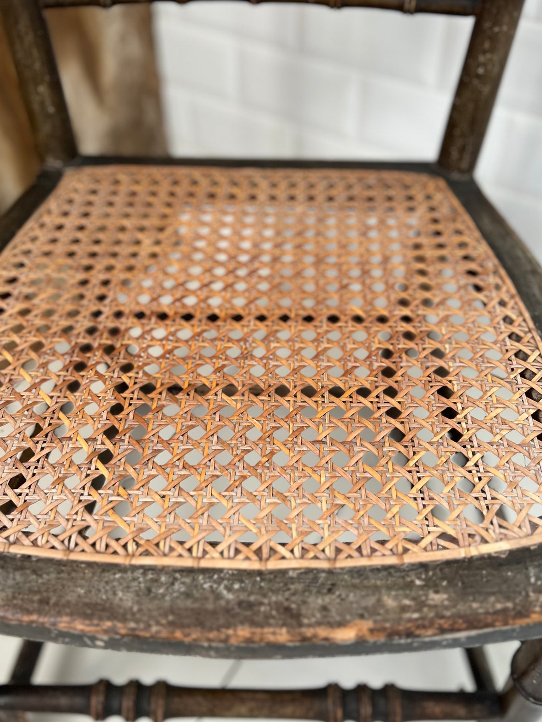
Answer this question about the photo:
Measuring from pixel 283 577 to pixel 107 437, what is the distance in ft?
0.52

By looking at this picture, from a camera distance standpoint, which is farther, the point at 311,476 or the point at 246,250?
the point at 246,250

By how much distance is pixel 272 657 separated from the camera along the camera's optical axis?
0.39m

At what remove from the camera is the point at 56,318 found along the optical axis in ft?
1.80

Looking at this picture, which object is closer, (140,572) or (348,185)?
(140,572)

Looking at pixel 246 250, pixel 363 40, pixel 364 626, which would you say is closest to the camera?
pixel 364 626

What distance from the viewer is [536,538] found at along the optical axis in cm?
41

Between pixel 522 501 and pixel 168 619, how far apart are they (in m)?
0.23

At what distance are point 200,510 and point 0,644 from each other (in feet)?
1.84

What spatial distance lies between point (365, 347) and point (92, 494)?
231 millimetres

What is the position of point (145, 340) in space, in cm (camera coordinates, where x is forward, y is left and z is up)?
(53, 10, 2)

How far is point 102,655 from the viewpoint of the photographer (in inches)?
32.2

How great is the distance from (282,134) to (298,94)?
0.07 metres

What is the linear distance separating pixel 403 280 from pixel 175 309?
198mm

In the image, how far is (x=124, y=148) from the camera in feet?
3.44

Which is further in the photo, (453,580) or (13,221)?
(13,221)

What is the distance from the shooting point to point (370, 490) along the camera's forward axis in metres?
0.53

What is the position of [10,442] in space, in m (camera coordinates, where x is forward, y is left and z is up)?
(0.46, 0.18, -0.06)

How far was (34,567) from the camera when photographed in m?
0.40

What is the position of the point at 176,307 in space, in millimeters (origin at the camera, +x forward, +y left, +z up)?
(560, 79, 45)

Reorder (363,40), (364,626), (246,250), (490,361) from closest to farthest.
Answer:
(364,626) → (490,361) → (246,250) → (363,40)

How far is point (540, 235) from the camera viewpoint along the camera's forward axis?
0.85 metres

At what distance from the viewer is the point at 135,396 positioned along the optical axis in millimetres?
490
